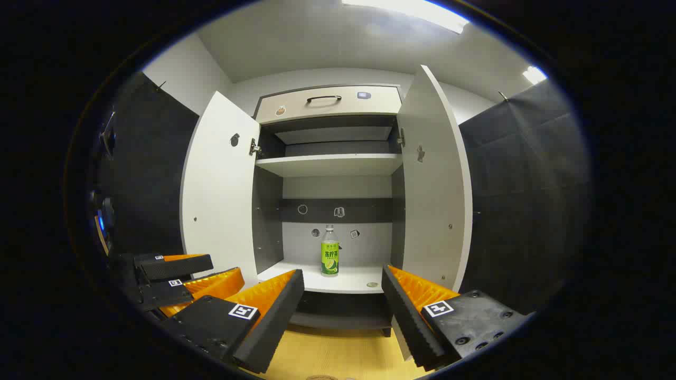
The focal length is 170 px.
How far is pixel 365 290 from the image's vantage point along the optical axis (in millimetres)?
438

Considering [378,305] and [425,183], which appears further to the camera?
[378,305]

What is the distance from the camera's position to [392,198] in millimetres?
705

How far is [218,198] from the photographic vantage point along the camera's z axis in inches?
13.25

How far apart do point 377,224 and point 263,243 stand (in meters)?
0.472

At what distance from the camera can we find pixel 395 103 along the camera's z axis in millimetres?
463

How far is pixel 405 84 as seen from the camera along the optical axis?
1.464 meters

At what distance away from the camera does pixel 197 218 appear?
0.862ft

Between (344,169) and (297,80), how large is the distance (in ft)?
5.660

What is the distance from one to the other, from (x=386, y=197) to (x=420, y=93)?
513mm

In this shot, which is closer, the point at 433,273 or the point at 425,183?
the point at 433,273

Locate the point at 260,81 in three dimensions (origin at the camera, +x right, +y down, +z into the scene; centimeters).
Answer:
(-98.4, -160.6, 149.9)

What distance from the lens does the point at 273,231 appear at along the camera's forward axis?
2.116ft

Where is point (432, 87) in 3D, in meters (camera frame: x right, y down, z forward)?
(0.168, -0.217, 0.210)

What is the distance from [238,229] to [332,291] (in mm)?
351

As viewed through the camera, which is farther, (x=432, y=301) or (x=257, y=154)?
(x=257, y=154)

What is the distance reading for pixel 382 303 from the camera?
62.2cm

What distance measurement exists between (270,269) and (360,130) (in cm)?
71.4

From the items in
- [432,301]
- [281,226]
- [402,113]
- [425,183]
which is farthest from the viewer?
[281,226]

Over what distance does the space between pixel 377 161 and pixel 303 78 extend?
5.935ft

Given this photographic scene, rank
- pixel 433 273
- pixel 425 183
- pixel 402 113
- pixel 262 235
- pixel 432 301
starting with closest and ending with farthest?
pixel 432 301 < pixel 433 273 < pixel 425 183 < pixel 402 113 < pixel 262 235

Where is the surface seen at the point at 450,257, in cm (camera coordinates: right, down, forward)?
(16.9, 10.9, 19.9)

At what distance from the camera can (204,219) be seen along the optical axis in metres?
0.282
